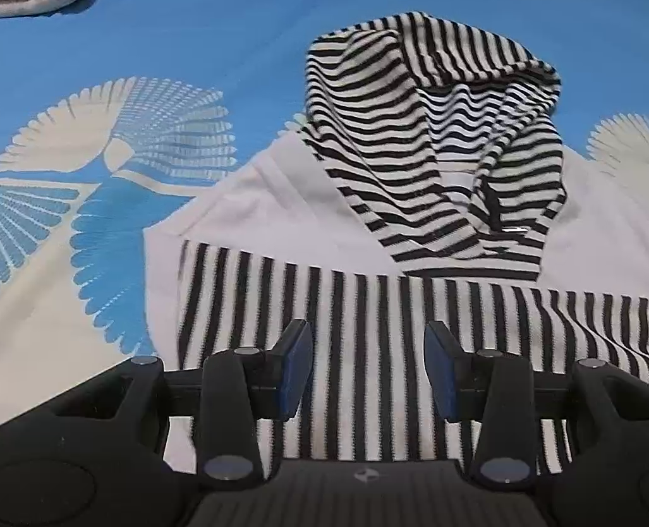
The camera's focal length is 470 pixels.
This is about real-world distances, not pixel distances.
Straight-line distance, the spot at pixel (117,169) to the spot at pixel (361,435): 11.1 inches.
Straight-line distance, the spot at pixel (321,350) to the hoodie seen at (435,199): 6.0 inches.
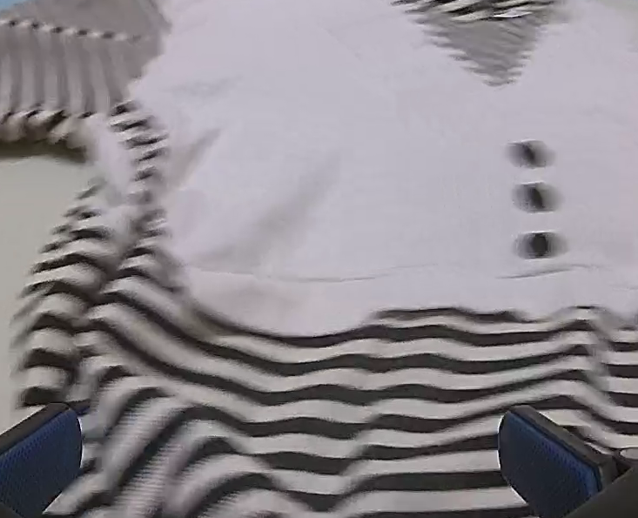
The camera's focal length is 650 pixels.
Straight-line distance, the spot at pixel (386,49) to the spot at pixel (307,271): 8.0 inches.
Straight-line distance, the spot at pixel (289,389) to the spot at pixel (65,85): 8.7 inches.
